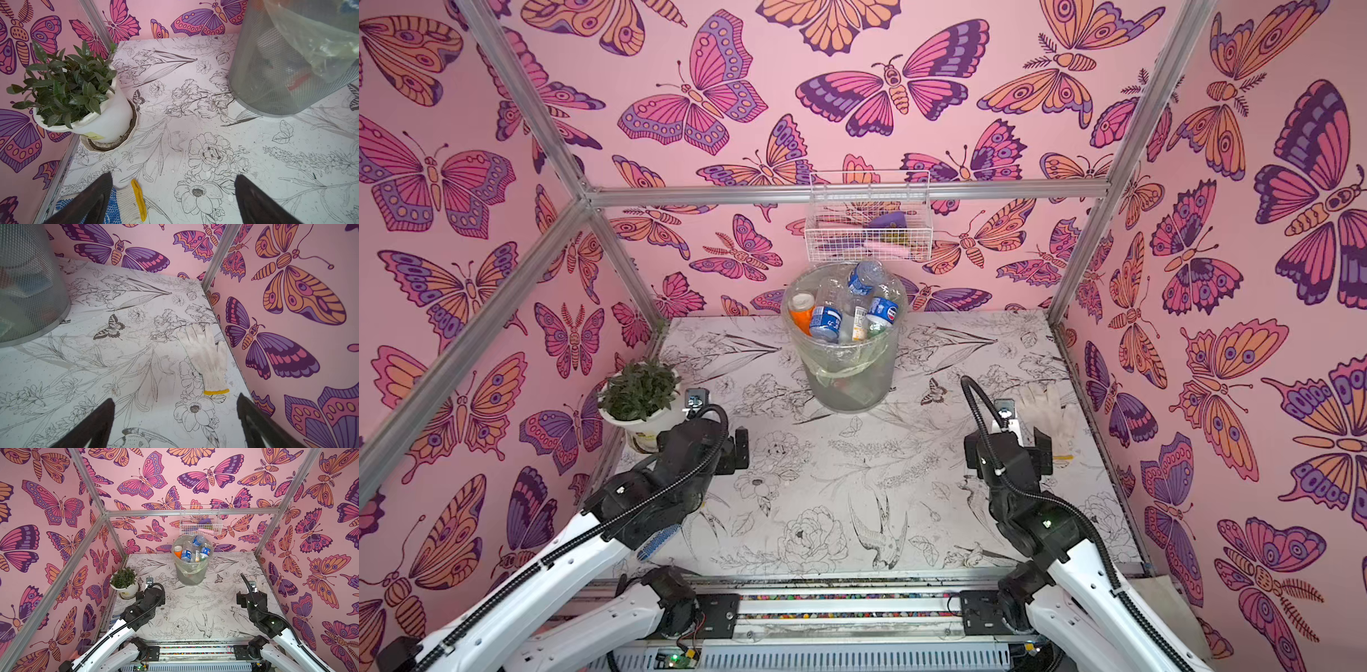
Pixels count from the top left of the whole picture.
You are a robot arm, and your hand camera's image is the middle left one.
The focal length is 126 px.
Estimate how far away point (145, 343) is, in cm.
34.5
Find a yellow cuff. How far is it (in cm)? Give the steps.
Position in the image: (216, 392)
Edge pixels: (203, 393), (229, 391)
Size in pixels = √((229 − 203)² + (393 − 391)²) = 26 px
Actual size ≈ 6.8 cm
Depth = focal length × actual size ÷ size in pixels = 126 × 6.8 ÷ 26 = 33.0 cm
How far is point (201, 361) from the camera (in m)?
0.352
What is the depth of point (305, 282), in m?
0.272
